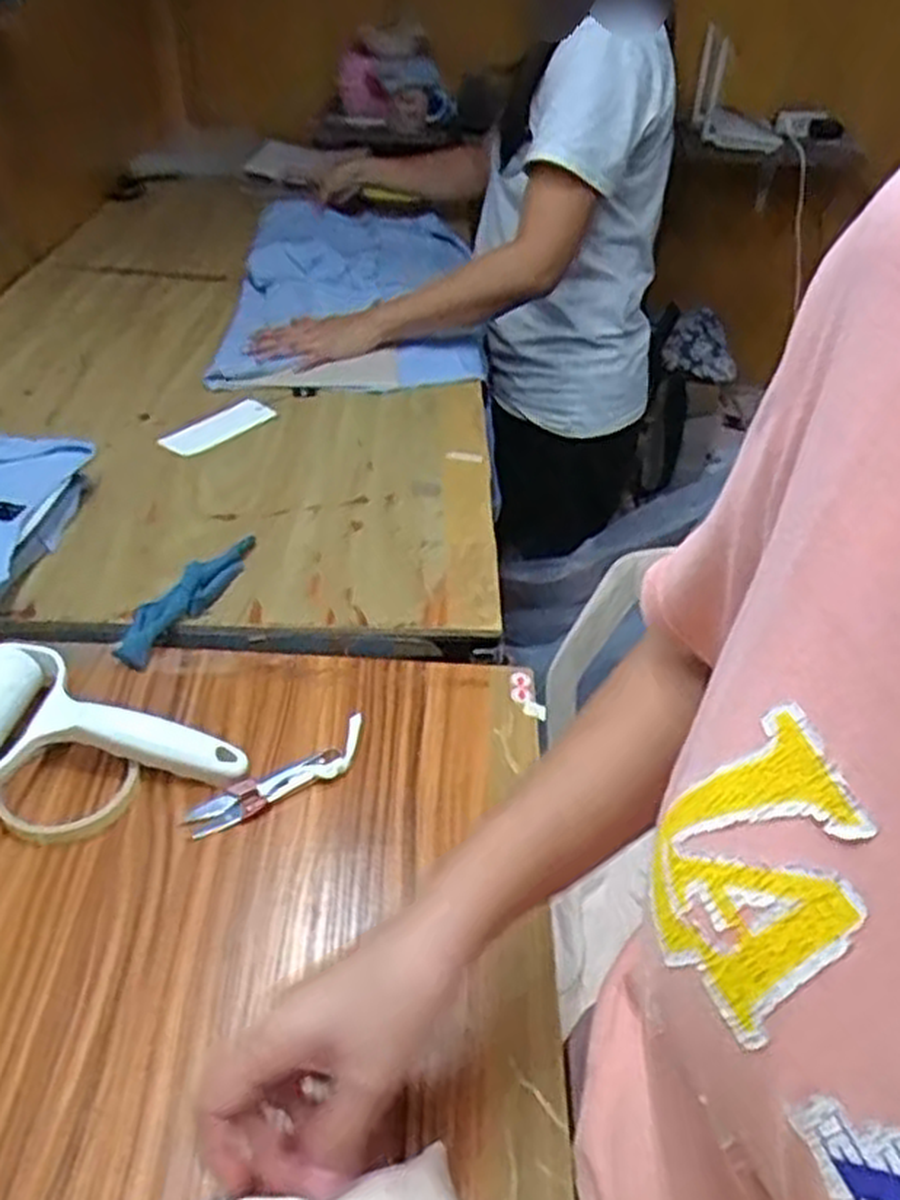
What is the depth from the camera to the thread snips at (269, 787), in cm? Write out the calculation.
Edge pixels: (190, 837), (360, 736)
Actual size across the line of sight ≈ 12.4 cm
Apparent size = √((360 − 190)² + (837 − 736)²) = 198 px
Focal length ≈ 910 px
Distance = focal length × actual size ÷ apparent size = 910 × 12.4 ÷ 198 = 57.0 cm
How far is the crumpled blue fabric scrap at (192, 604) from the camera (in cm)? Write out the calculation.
Edge pixels: (119, 660), (252, 536)
Actual size across the line of sight ≈ 13.6 cm
Apparent size = √((252 − 119)² + (660 − 536)²) = 182 px
Distance = focal length × actual size ÷ apparent size = 910 × 13.6 ÷ 182 = 68.0 cm
